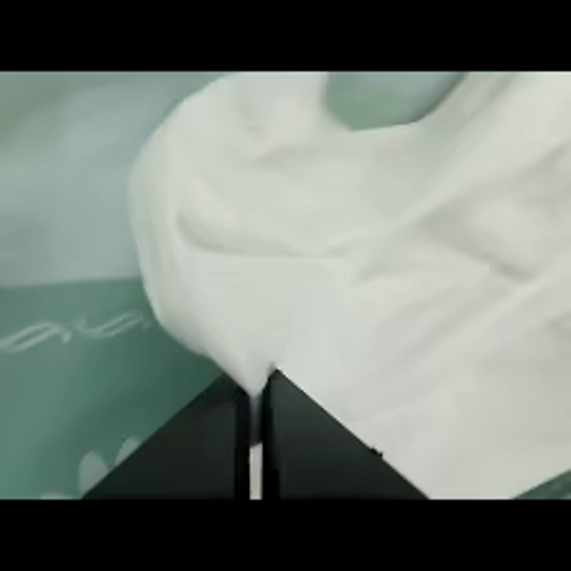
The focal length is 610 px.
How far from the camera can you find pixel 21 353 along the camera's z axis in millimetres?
237

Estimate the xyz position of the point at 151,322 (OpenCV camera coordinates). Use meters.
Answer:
(-0.050, 0.012, 0.266)

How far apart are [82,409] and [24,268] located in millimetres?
71

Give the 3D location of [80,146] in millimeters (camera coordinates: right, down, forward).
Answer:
(-65, -53, 216)

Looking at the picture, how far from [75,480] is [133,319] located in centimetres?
7.8

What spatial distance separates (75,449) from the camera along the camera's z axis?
0.267 meters

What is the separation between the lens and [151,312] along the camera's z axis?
0.867 ft

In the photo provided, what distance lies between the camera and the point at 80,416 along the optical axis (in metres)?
0.263

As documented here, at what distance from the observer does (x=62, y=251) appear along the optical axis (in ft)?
0.755

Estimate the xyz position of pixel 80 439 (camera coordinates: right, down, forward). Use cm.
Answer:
(-8.1, 6.3, 26.7)

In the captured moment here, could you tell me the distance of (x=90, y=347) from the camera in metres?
0.254

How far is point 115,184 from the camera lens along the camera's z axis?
230 mm

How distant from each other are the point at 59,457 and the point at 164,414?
50mm

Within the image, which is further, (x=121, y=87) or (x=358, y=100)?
(x=358, y=100)

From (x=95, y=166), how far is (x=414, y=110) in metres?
0.162

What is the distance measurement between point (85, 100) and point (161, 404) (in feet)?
0.462

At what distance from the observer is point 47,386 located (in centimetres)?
24.9

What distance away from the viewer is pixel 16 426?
0.247 meters

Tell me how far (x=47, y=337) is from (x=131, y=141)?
3.28 inches

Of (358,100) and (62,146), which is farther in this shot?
(358,100)
